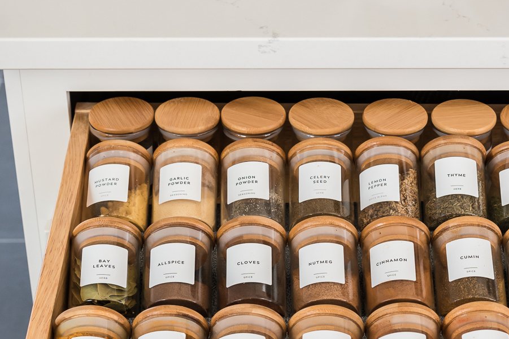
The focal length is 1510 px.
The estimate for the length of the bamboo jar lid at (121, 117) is 0.06 m.
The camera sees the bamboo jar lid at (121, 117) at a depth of 1.35 m.
